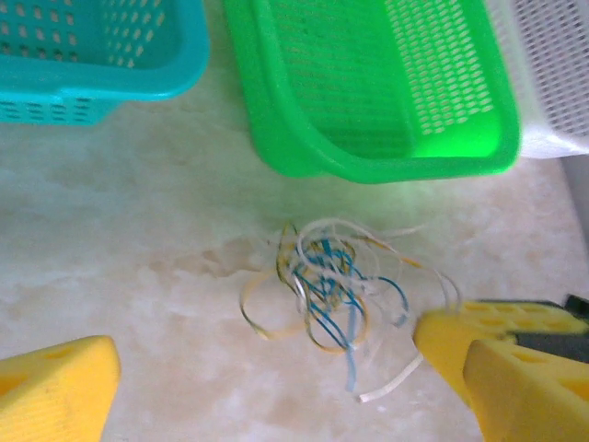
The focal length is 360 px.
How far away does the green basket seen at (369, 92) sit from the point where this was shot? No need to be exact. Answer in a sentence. In camera coordinates, the green basket seen at (369, 92) has a depth of 38 cm.
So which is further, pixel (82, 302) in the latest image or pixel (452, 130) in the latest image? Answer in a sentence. Depth comparison of pixel (82, 302) in the latest image and pixel (452, 130) in the latest image: the farther is pixel (452, 130) in the latest image.
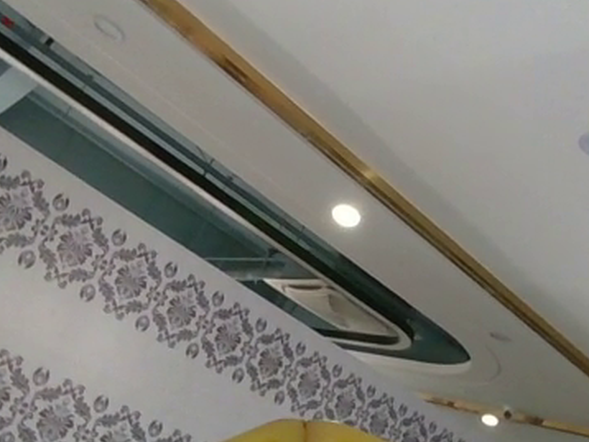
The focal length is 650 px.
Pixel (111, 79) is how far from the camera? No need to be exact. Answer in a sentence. The z-distance from the camera to pixel (111, 79) is 286 cm.
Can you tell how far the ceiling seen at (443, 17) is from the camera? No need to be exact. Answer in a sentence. The picture puts the ceiling seen at (443, 17) at a depth of 172 cm.
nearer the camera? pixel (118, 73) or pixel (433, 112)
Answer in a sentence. Checking pixel (118, 73) against pixel (433, 112), the one with less depth is pixel (433, 112).
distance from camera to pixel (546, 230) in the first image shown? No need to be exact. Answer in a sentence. Pixel (546, 230) in the first image shown is at a depth of 51 cm.
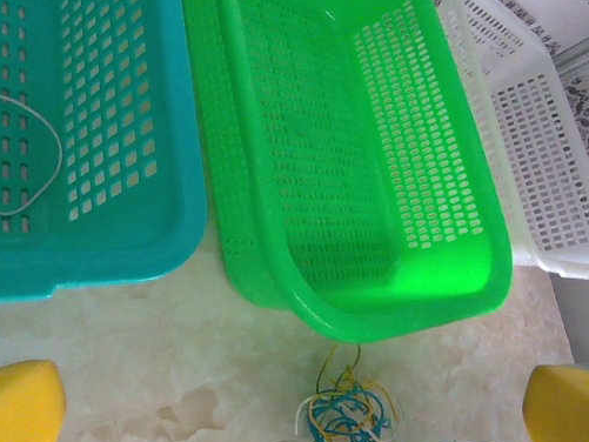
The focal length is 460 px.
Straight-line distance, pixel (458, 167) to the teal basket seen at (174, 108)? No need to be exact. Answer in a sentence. As the crow flies, pixel (458, 167) to the teal basket seen at (174, 108) is 30 cm.
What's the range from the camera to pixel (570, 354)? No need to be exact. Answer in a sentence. The camera sees pixel (570, 354) at a depth of 64 cm.
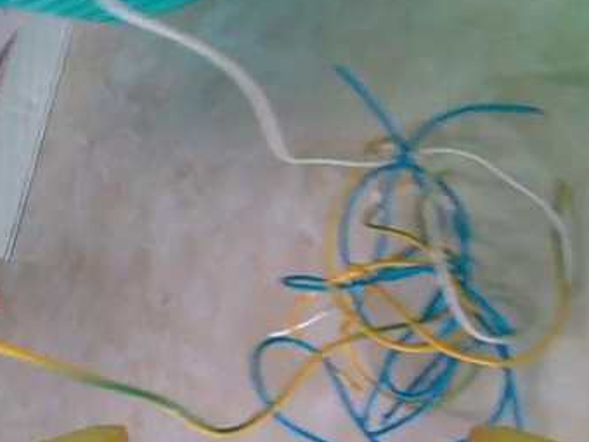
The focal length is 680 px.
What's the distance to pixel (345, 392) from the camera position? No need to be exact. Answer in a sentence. Pixel (345, 392) lies at roughly 24 cm from the camera.
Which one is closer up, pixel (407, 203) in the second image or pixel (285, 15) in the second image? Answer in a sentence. Depth-wise, of pixel (407, 203) in the second image and pixel (285, 15) in the second image, the nearer is pixel (285, 15) in the second image.
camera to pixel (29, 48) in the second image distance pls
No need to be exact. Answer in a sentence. In camera coordinates, pixel (29, 48) in the second image has a depth of 303 cm.
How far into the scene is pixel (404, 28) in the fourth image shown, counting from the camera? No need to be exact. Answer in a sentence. The distance between the lens and pixel (404, 28) in the fourth image shown is 26 cm.
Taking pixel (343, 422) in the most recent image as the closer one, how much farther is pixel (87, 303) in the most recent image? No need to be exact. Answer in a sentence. The extra depth of pixel (87, 303) in the most recent image over pixel (343, 422) in the most recent image is 16 cm.
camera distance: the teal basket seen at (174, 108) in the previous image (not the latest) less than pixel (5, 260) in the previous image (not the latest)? no
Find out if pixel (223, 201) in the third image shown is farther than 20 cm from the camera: yes
